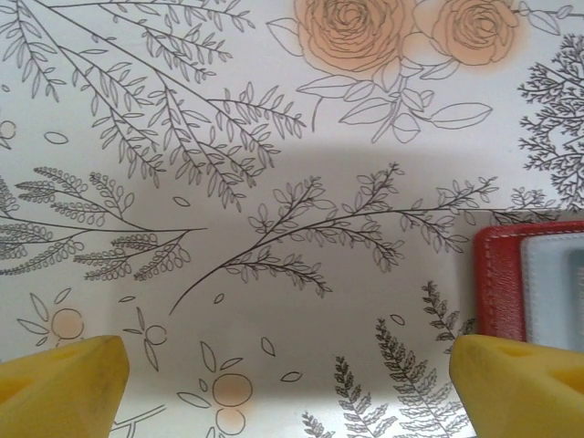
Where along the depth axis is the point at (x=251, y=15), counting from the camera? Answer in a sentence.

From the viewpoint of this photo, the point at (x=251, y=15) is 4.7 inches away.

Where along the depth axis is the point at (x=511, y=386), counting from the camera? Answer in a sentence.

From the viewpoint of this photo, the point at (x=511, y=386) is 3.0 inches away.

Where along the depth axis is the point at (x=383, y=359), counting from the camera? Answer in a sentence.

From the viewpoint of this photo, the point at (x=383, y=359) is 4.5 inches away.

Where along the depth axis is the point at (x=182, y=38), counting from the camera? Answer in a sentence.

From the viewpoint of this photo, the point at (x=182, y=38) is 4.7 inches away.

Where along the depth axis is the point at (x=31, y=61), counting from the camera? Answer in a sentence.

From the viewpoint of this photo, the point at (x=31, y=61) is 4.7 inches away.

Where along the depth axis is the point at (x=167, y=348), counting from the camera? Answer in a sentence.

From the viewpoint of this photo, the point at (x=167, y=348) is 4.5 inches away.

